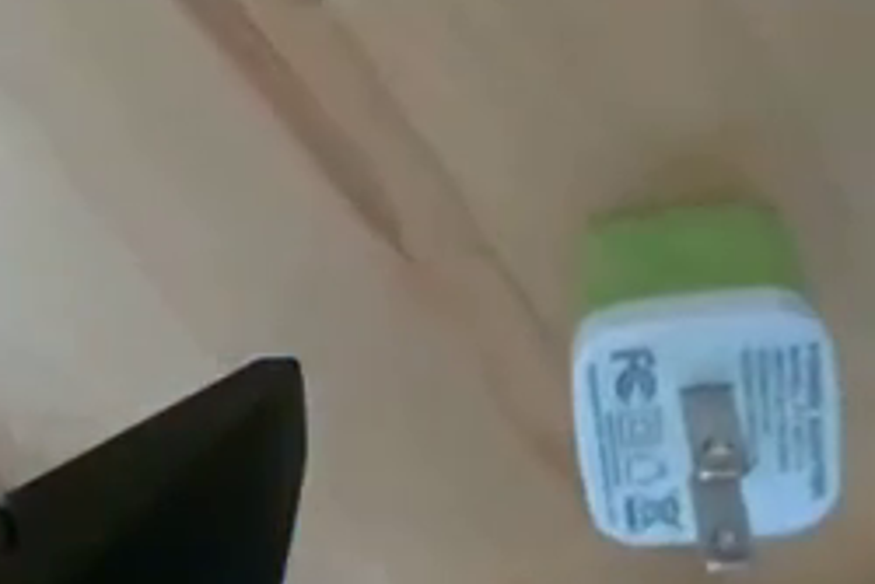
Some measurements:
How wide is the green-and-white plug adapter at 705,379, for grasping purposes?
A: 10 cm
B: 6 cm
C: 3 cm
C
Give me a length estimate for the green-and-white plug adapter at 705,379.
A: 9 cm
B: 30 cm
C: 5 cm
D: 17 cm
C
